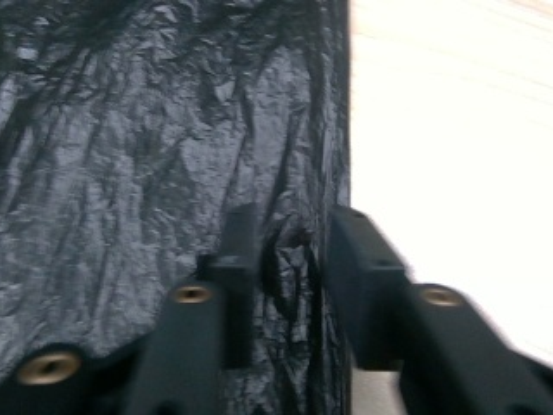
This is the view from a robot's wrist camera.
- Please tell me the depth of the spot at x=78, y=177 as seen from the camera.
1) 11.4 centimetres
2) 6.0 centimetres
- 1
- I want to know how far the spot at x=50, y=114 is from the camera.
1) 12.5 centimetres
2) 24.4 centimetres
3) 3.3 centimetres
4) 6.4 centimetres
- 1
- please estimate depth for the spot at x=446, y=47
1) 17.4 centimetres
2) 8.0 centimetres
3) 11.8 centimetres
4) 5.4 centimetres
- 1
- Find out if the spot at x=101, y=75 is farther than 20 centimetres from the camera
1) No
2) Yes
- 1
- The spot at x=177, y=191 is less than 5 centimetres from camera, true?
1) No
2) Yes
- 1
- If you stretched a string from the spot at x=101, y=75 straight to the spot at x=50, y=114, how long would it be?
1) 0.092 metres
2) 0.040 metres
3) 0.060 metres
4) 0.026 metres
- 4
